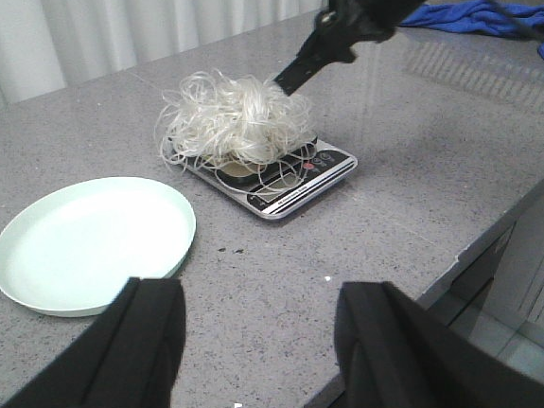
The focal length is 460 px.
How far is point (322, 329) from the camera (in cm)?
37.1
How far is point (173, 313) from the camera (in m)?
0.10
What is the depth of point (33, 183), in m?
0.54
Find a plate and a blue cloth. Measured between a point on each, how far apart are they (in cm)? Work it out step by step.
Plate: pixel (66, 255), depth ≈ 44.1 cm
Blue cloth: pixel (474, 15), depth ≈ 93.3 cm
Difference in the image plane ≈ 74.0 cm
Depth difference = 93.3 − 44.1 = 49.2 cm
Distance = √(difference in the image plane² + depth difference²) = √(74.0² + 49.2²) = 88.9 cm
